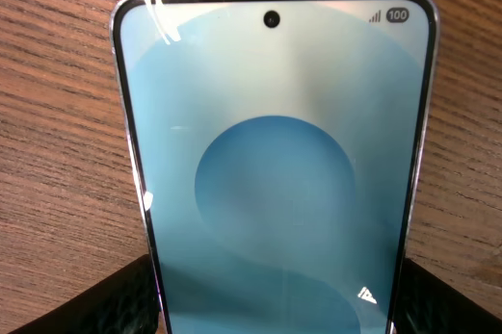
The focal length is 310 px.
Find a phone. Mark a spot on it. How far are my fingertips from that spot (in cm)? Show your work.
Where the fingertips would meet: pixel (275, 272), depth ≈ 9.5 cm
Phone: pixel (275, 78), depth ≈ 6.8 cm
Ahead = object depth - fingertip depth = 6.8 - 9.5 = -2.7 cm
Right of the fingertips ≈ 0.0 cm
Down from the fingertips ≈ -5.2 cm
Distance = √(ahead² + right² + down²) = √((-2.7)² + 0.0² + (-5.2)²) = 5.9 cm
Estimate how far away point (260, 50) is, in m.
0.066
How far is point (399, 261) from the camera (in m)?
0.086
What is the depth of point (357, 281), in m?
0.087
